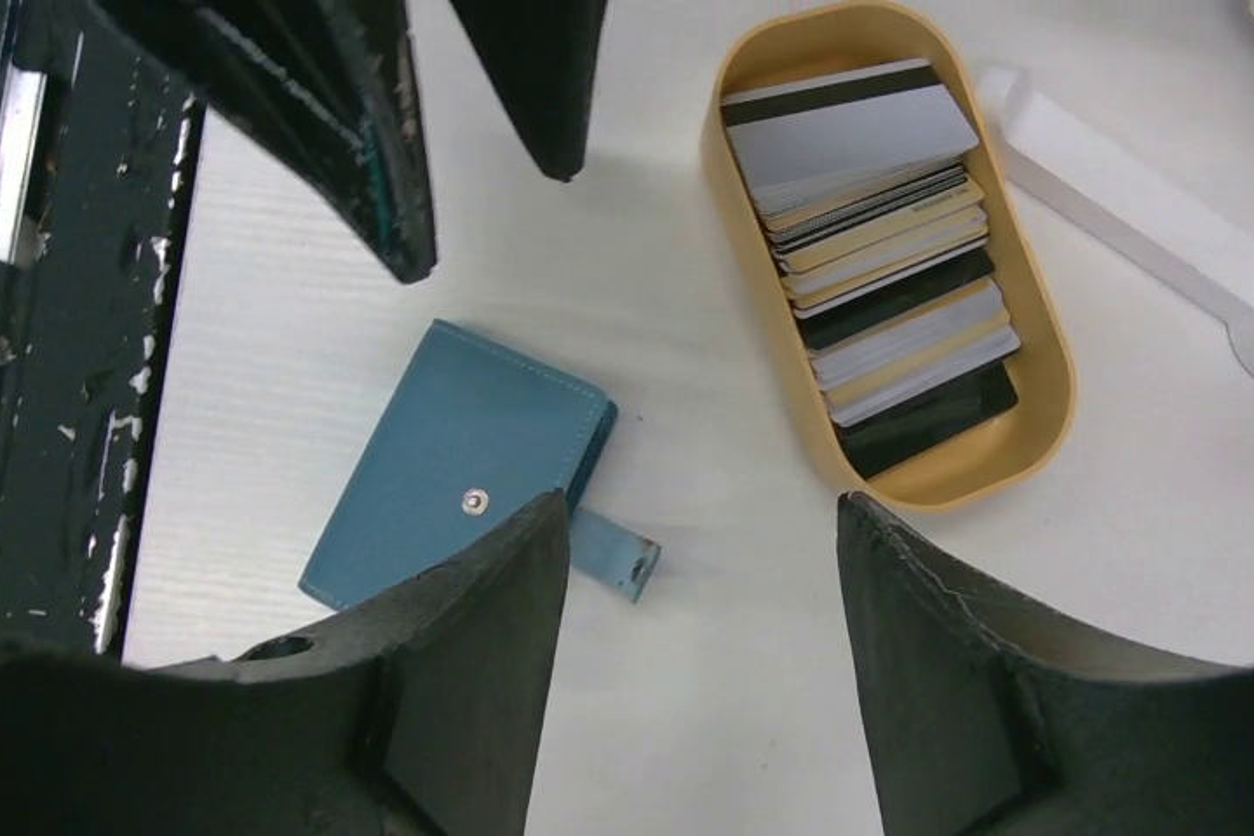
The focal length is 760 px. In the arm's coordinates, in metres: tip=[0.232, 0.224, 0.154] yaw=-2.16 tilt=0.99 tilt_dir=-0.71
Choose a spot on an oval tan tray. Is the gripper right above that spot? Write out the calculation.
Oval tan tray: at (770, 61)
Spot straight below the gripper: (637, 497)
Gap right in the picture ≈ 0.048 m
Gap up in the picture ≈ 0.166 m
Picture right, in the arm's axes = (cos(yaw), sin(yaw)) = (cos(-2.16), sin(-2.16)) = (-0.556, -0.831)
Picture up, in the arm's axes = (-sin(yaw), cos(yaw)) = (0.831, -0.556)
Move = gap right * picture right + gap up * picture up = 0.048 * (-0.556, -0.831) + 0.166 * (0.831, -0.556) = (0.111, -0.132) m
Target = tip + move = (0.232, 0.224) + (0.111, -0.132) = (0.343, 0.092) m
Distance to move = sqrt(0.111^2 + (-0.132)^2) = 0.172 m
Lined up (within 0.02 m)? 0.172 >= 0.02, so no
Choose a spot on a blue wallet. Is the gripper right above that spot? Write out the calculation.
Blue wallet: at (493, 425)
Spot straight below the gripper: (637, 497)
Gap right in the picture ≈ -0.052 m
Gap up in the picture ≈ 0.025 m
Picture right, in the arm's axes = (cos(yaw), sin(yaw)) = (cos(-2.16), sin(-2.16)) = (-0.556, -0.831)
Picture up, in the arm's axes = (-sin(yaw), cos(yaw)) = (0.831, -0.556)
Move = gap right * picture right + gap up * picture up = -0.052 * (-0.556, -0.831) + 0.025 * (0.831, -0.556) = (0.050, 0.029) m
Target = tip + move = (0.232, 0.224) + (0.050, 0.029) = (0.282, 0.253) m
Distance to move = sqrt(0.050^2 + 0.029^2) = 0.058 m
Lined up (within 0.02 m)? 0.058 >= 0.02, so no
